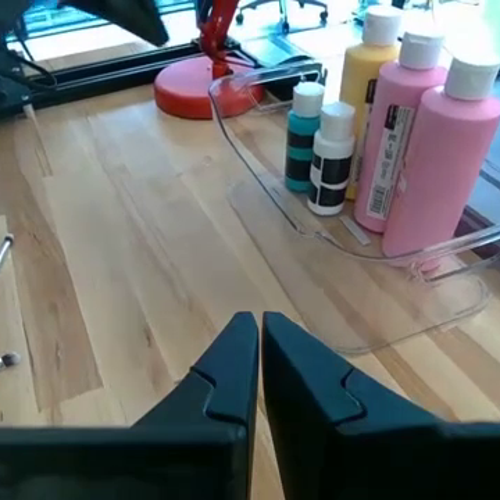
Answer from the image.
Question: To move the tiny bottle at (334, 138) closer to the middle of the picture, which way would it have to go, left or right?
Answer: left

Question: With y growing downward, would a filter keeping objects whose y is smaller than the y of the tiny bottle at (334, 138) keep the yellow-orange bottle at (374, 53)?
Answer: yes

